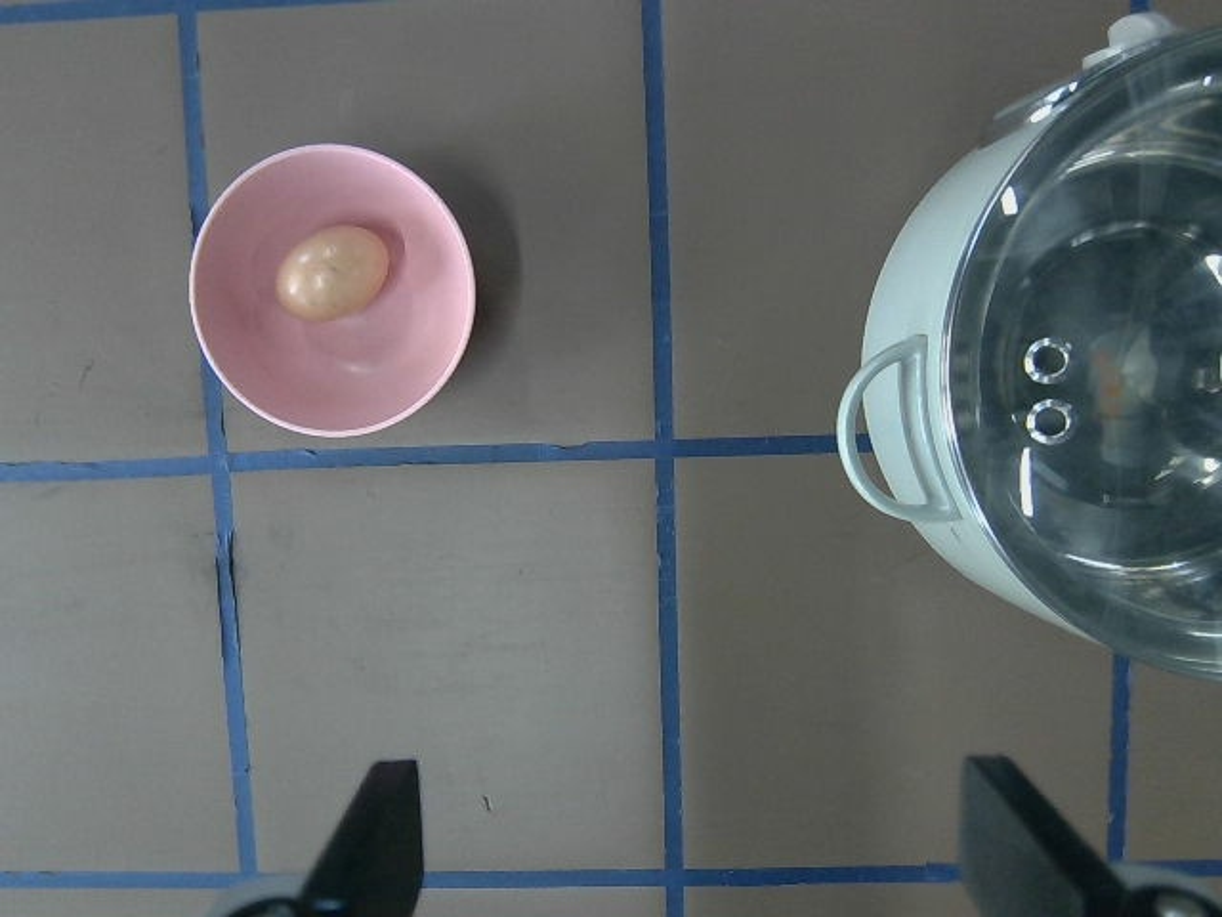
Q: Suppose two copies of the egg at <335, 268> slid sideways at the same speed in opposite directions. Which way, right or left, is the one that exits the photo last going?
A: right
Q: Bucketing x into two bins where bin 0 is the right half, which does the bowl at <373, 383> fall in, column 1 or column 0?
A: column 1
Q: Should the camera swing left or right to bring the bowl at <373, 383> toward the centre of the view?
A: left
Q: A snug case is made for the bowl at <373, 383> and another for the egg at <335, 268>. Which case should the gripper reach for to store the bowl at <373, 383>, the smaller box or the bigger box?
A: the bigger box
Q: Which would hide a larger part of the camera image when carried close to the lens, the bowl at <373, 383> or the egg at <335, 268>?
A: the bowl
